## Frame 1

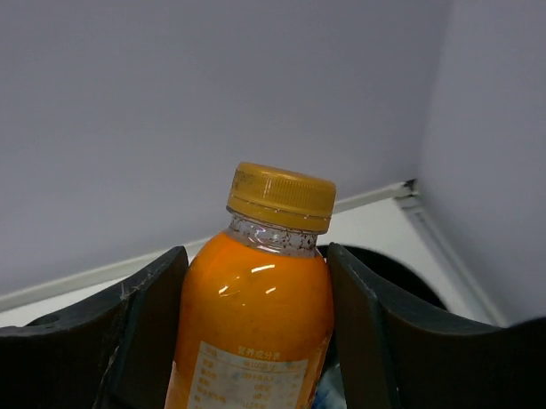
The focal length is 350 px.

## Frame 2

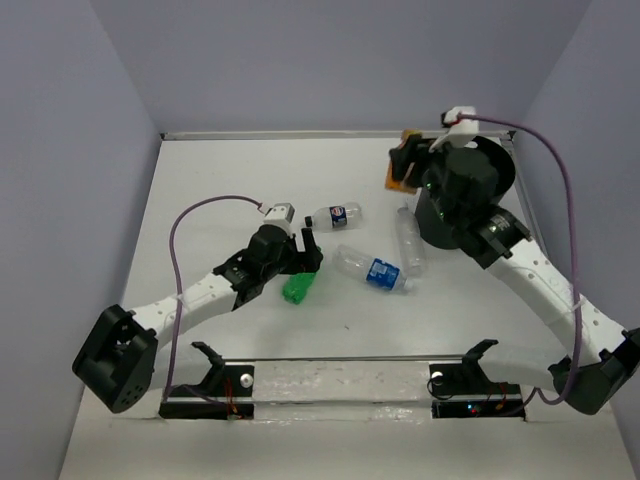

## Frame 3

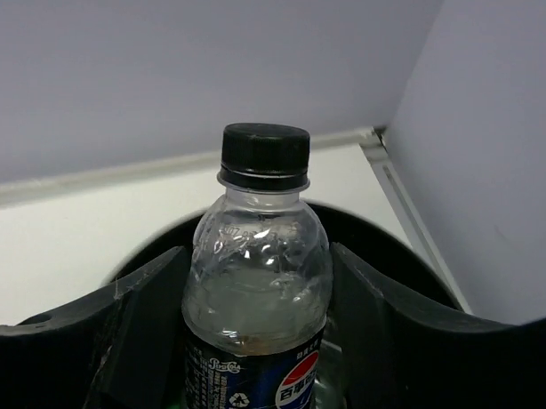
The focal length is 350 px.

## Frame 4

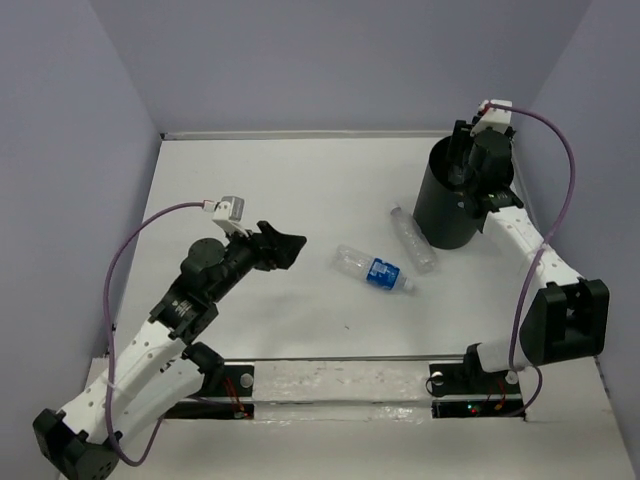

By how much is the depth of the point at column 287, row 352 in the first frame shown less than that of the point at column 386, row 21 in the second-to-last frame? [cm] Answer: 31.5 cm.
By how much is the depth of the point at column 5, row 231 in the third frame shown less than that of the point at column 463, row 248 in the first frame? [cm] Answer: 13.8 cm.
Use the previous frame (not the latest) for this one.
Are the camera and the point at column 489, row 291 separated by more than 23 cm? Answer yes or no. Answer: Yes.
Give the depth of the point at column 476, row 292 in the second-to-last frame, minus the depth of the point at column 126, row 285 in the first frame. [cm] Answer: 34.7 cm.
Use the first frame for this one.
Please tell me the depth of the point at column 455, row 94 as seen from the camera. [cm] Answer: About 51.5 cm.
